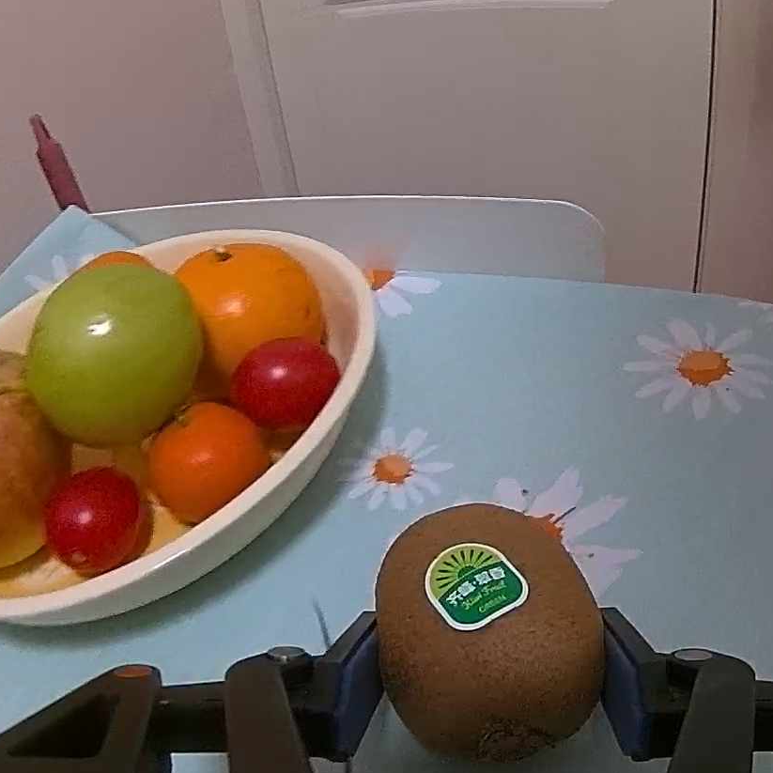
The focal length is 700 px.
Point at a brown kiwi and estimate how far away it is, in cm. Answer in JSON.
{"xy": [489, 628], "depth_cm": 12.4}
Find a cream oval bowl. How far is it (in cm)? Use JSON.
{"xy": [314, 465], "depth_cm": 19.8}
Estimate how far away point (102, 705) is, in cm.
8.4
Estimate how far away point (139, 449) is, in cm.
20.0
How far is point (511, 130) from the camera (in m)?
1.105
